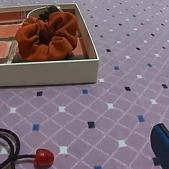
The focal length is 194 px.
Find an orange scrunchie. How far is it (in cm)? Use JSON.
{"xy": [49, 37], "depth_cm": 28.1}
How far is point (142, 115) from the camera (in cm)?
19.1
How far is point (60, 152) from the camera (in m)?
0.158
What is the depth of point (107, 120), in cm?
18.8
